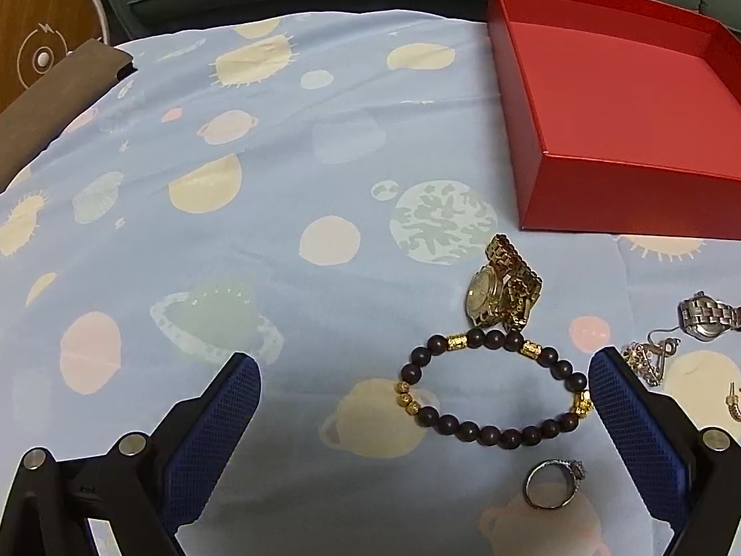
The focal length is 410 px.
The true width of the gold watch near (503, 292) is 2.8 centimeters.
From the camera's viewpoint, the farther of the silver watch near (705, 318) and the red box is the red box.
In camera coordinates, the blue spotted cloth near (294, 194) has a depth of 20.8 centimeters.
